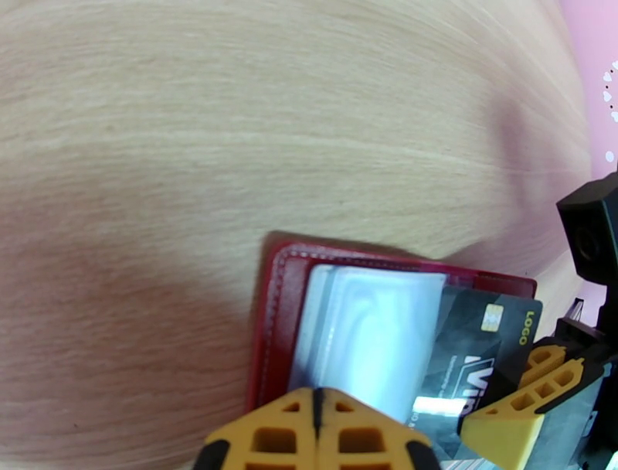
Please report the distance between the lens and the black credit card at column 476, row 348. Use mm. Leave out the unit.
115

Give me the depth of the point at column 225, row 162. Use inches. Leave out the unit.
3.0

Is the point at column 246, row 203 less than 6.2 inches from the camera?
Yep

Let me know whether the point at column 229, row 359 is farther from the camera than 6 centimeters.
Yep

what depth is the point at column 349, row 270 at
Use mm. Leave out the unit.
95

